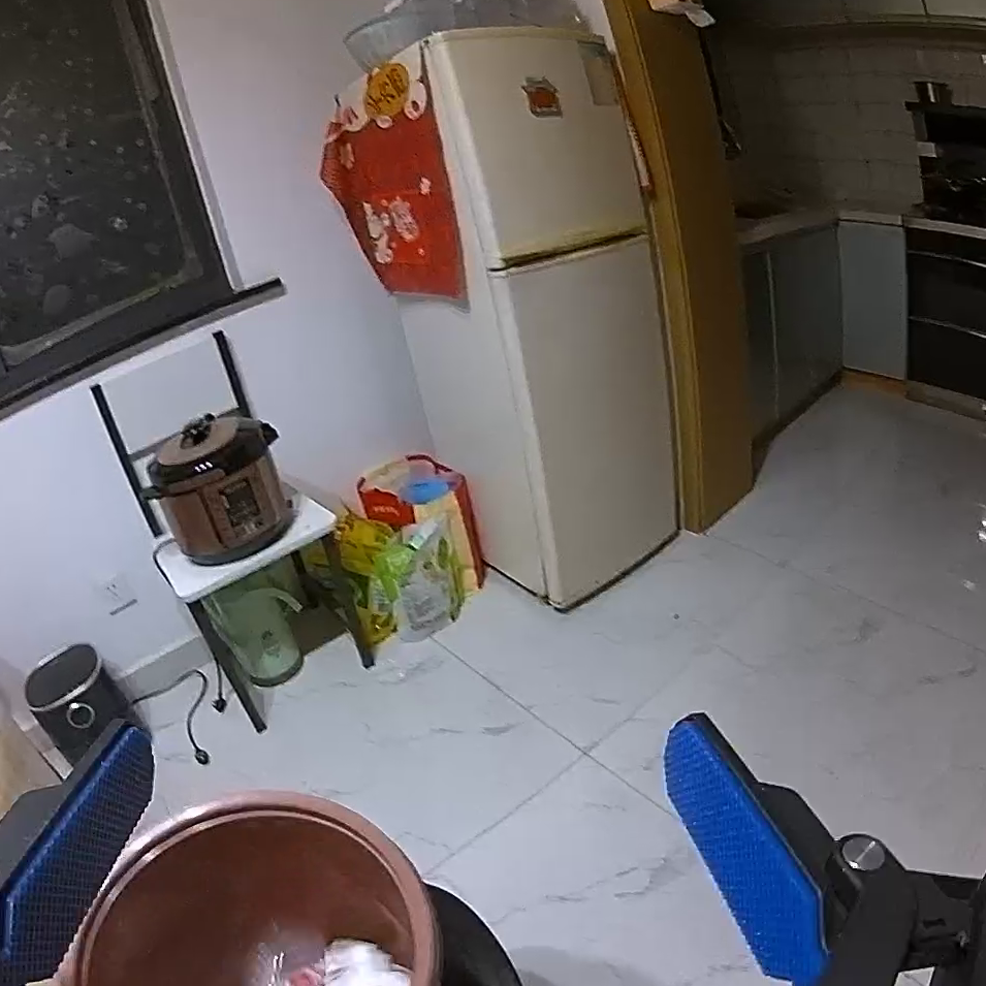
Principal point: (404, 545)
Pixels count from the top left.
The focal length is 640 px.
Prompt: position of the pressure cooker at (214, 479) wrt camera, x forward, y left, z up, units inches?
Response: [48.4, 14.8, 4.6]

